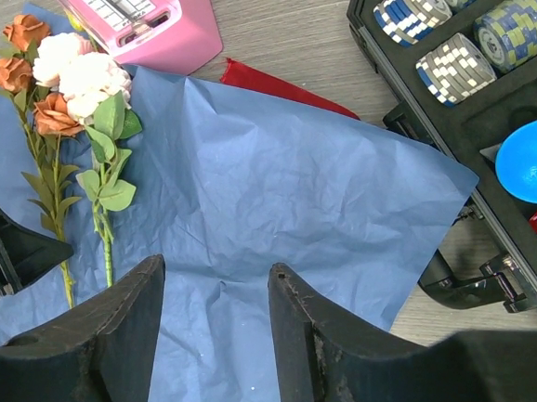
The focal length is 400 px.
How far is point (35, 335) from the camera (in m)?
0.078
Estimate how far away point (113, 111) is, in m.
0.384
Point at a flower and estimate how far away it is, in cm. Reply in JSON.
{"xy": [7, 74], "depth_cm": 44.2}
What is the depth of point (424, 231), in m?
0.279
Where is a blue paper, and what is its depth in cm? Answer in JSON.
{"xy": [276, 181], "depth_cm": 31.3}
